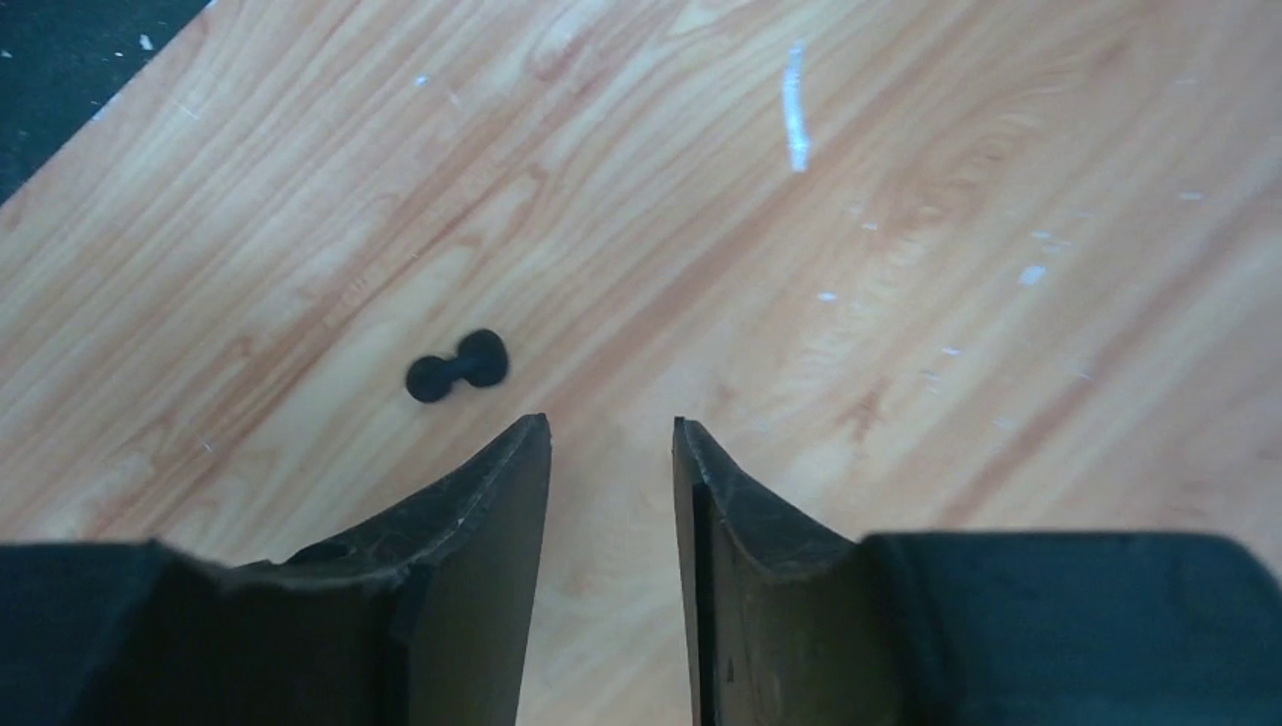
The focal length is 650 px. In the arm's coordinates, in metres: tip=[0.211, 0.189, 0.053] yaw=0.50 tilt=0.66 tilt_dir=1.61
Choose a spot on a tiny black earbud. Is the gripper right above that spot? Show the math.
Tiny black earbud: pixel (478, 366)
Going straight down, the gripper lands at: (569, 383)
Gap right in the image: about -0.024 m
Gap up in the image: about 0.008 m
Image right, in the arm's axes = (cos(yaw), sin(yaw)) = (cos(0.50), sin(0.50)) = (0.878, 0.479)
Image up, in the arm's axes = (-sin(yaw), cos(yaw)) = (-0.479, 0.878)
Move = gap right * image right + gap up * image up = -0.024 * (0.878, 0.479) + 0.008 * (-0.479, 0.878) = (-0.025, -0.004) m
Goal = tip + move = (0.211, 0.189) + (-0.025, -0.004) = (0.186, 0.185) m
Length of the move = sqrt((-0.025)^2 + (-0.004)^2) = 0.025 m
Lined up (within 0.02 m)? 0.025 >= 0.02, so no
